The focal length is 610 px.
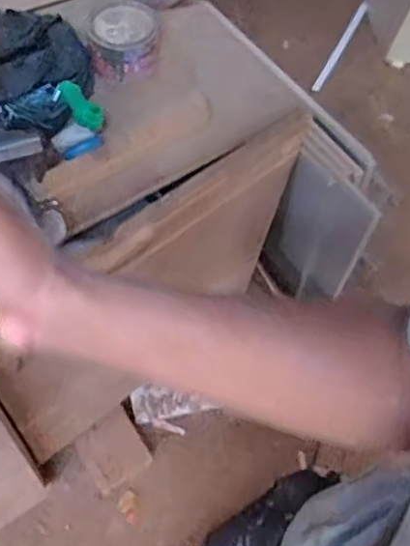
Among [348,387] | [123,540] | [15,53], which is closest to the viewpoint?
[348,387]

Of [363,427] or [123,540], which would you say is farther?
[123,540]

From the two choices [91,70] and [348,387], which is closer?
[348,387]

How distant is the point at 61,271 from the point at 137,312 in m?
0.050

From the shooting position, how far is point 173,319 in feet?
1.202

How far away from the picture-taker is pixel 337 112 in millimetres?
2423

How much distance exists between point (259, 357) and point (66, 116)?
50.0 cm

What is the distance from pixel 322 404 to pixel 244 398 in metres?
0.048

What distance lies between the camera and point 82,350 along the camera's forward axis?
36.6 cm

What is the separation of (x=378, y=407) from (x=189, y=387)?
116 millimetres

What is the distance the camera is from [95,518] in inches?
55.50

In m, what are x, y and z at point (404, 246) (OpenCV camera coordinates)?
(0.654, -0.098, 2.110)

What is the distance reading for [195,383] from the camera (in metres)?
0.385

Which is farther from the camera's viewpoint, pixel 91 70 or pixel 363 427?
pixel 91 70

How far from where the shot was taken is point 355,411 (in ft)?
1.326

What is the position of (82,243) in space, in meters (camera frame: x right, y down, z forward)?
(-0.152, -0.038, 0.752)

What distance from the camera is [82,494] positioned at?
140.4cm

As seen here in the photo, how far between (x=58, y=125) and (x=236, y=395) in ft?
1.633

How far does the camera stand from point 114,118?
0.778 metres

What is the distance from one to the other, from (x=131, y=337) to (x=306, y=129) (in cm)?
55.8

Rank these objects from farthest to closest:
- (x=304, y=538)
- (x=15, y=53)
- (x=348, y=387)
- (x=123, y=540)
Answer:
(x=123, y=540)
(x=15, y=53)
(x=304, y=538)
(x=348, y=387)

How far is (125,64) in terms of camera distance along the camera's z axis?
2.579ft

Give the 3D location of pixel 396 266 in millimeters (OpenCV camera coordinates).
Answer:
(629, -35, 2122)
